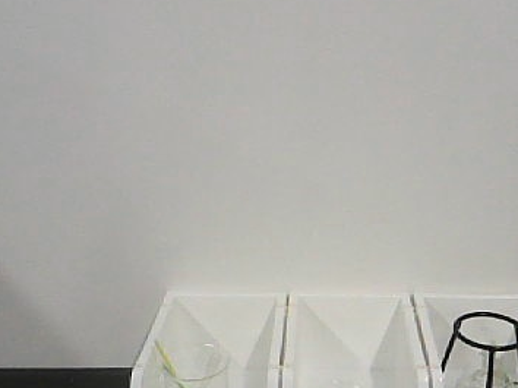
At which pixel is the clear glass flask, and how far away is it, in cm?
(468, 374), 94.9 cm
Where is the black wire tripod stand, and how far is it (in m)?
(489, 331), 0.921 m
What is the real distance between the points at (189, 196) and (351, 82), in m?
0.23
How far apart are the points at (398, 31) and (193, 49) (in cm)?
22.7
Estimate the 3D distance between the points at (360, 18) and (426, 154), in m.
0.17
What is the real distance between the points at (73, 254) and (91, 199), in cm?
7.9
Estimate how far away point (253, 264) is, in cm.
90.8
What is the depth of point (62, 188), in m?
0.87
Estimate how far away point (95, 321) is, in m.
0.94
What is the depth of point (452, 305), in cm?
90.9
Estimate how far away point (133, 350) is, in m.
0.95
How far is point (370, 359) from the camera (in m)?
0.94
